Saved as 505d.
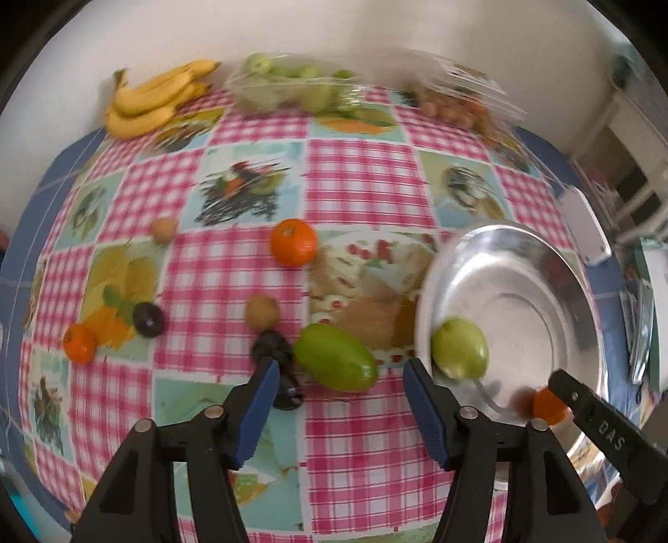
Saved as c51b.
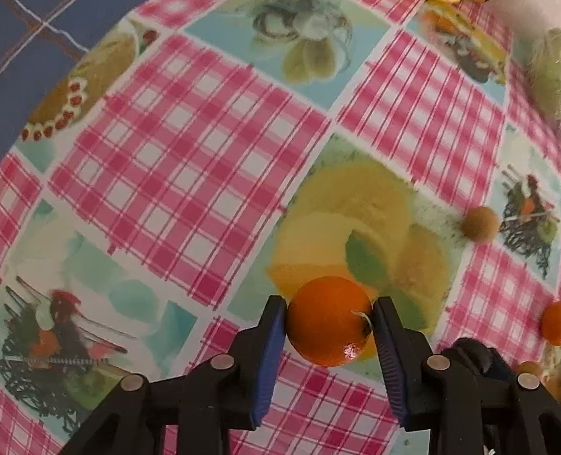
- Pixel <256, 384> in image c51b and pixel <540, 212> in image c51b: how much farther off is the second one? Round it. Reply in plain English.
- Behind pixel <256, 384> in image c51b, at a greater camera distance, sits pixel <540, 212> in image c51b, by 0.13 metres.
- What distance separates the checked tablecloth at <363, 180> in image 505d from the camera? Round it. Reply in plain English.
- The distance between the lens and the checked tablecloth at <363, 180> in image 505d is 0.24 metres.
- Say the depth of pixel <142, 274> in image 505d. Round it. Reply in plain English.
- Pixel <142, 274> in image 505d is at a depth of 0.19 metres.
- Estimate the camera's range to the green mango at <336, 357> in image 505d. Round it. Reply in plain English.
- The camera sees the green mango at <336, 357> in image 505d at a depth of 0.15 metres.
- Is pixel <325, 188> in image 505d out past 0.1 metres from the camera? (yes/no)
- Yes
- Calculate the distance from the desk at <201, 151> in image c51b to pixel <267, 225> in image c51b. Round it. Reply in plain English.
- The distance from the desk at <201, 151> in image c51b to pixel <267, 225> in image c51b is 0.05 metres.
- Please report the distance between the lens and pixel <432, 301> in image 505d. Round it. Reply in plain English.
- The camera sees pixel <432, 301> in image 505d at a depth of 0.17 metres.
